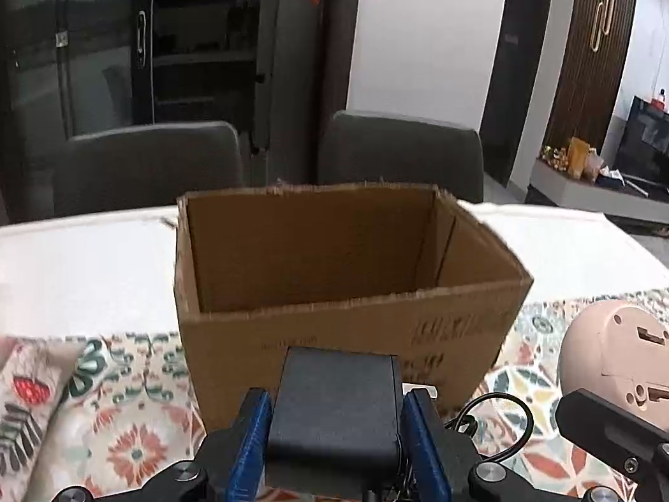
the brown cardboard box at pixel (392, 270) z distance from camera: 40 cm
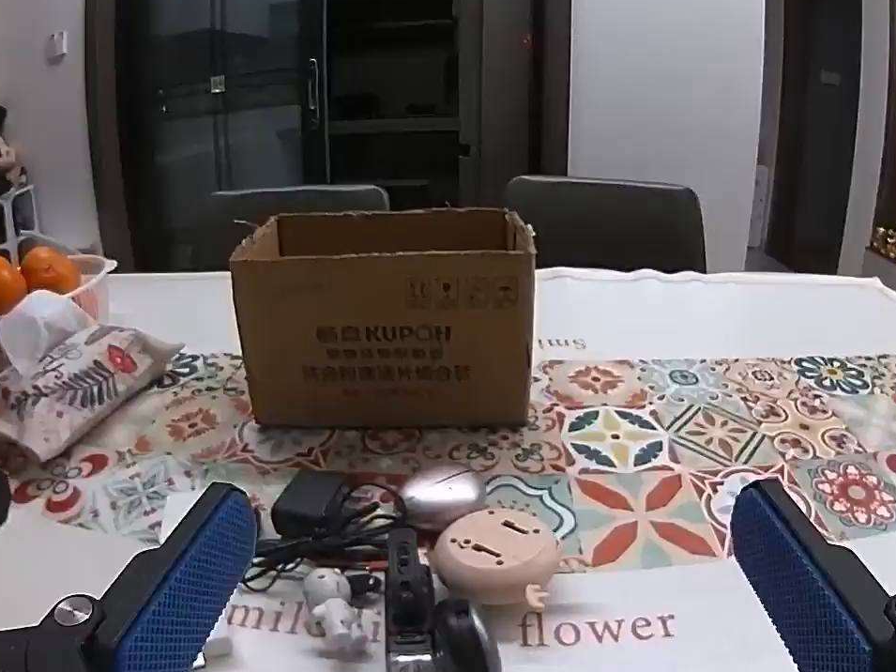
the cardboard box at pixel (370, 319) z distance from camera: 42 cm
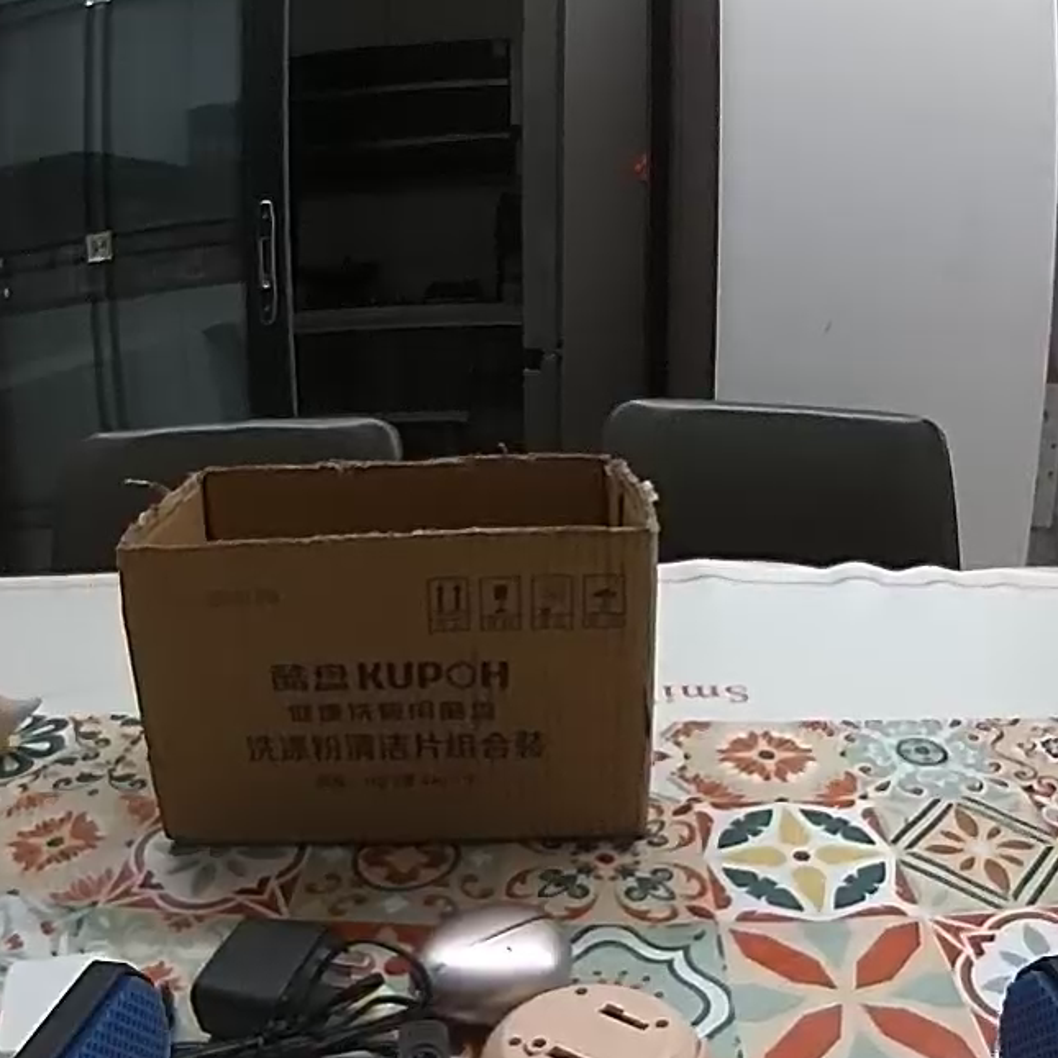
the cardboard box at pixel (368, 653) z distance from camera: 42 cm
